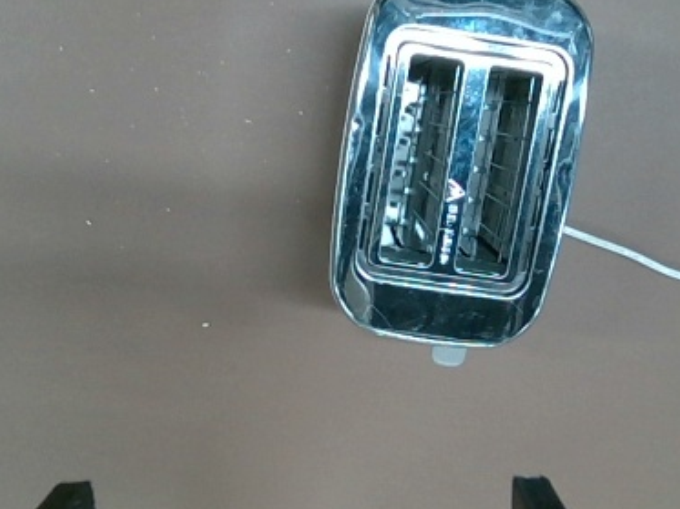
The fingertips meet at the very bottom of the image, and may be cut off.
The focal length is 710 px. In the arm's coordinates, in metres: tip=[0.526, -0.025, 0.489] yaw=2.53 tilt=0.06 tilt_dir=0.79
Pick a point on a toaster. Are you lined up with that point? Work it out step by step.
Toaster: at (462, 181)
Where the gripper would land: (333, 246)
Error right in the image: about 0.083 m
Error up in the image: about 0.041 m
Image right, in the arm's axes = (cos(yaw), sin(yaw)) = (cos(2.53), sin(2.53)) = (-0.819, 0.574)
Image up, in the arm's axes = (-sin(yaw), cos(yaw)) = (-0.574, -0.819)
Move = error right * image right + error up * image up = 0.083 * (-0.819, 0.574) + 0.041 * (-0.574, -0.819) = (-0.092, 0.014) m
Target = tip + move = (0.526, -0.025) + (-0.092, 0.014) = (0.434, -0.011) m
Distance to move = sqrt((-0.092)^2 + 0.014^2) = 0.093 m
Lined up (within 0.02 m)? 0.093 >= 0.02, so no
